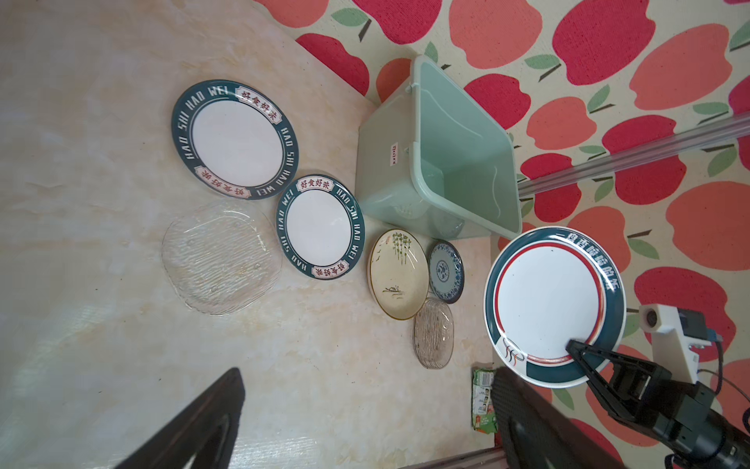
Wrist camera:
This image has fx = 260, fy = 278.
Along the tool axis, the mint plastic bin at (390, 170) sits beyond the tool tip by 38.9 centimetres.
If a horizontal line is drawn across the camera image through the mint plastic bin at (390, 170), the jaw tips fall below it.
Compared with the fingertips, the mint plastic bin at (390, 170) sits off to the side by 4.2 centimetres right.
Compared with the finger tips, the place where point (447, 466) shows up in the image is lower.
